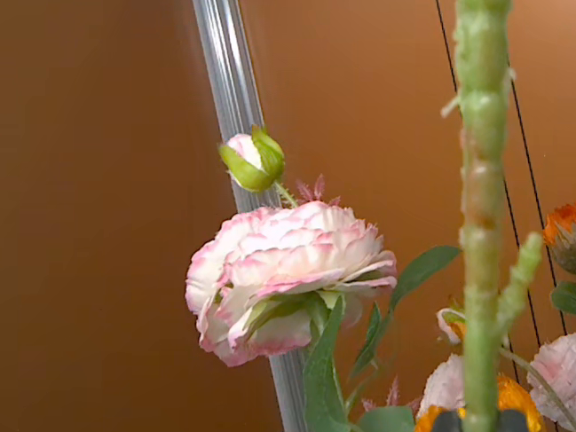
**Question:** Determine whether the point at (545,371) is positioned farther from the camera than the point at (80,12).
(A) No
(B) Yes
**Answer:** A

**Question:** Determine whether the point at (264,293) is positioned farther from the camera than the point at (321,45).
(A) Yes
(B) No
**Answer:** B

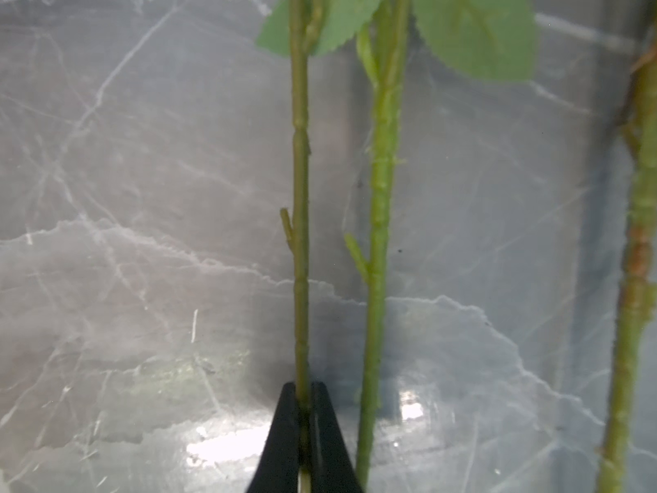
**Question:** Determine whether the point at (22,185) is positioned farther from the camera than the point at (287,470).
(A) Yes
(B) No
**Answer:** A

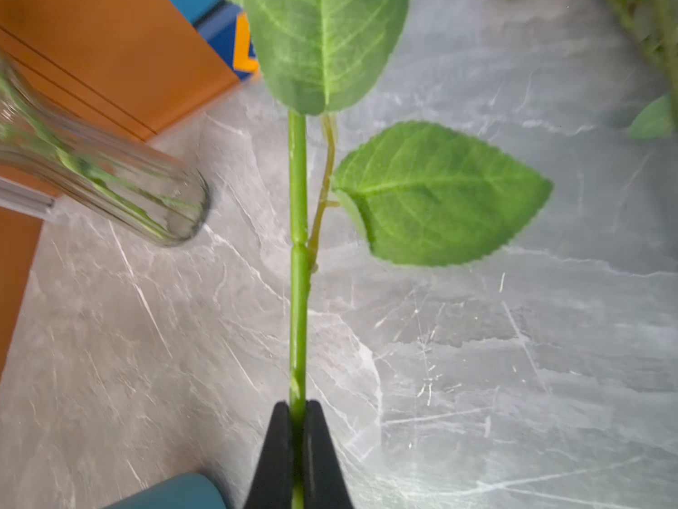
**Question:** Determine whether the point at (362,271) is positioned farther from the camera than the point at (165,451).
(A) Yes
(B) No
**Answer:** B

